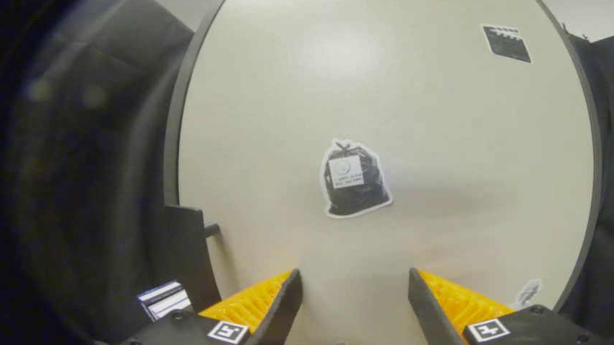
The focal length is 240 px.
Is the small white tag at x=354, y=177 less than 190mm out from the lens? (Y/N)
Y

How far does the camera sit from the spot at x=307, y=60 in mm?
159mm

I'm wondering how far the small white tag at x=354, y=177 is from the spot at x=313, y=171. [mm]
26mm

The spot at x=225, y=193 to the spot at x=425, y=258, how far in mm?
148mm

